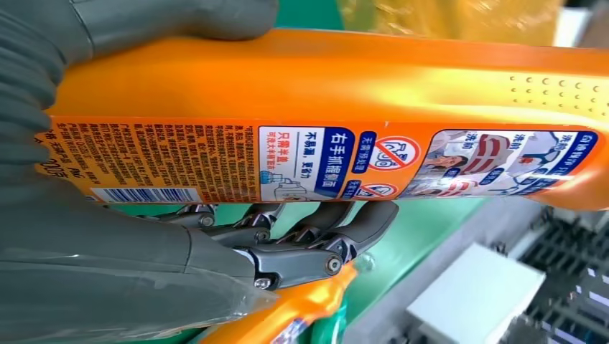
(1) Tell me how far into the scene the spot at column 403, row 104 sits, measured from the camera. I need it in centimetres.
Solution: The camera is 9.6 centimetres from the spot at column 403, row 104.
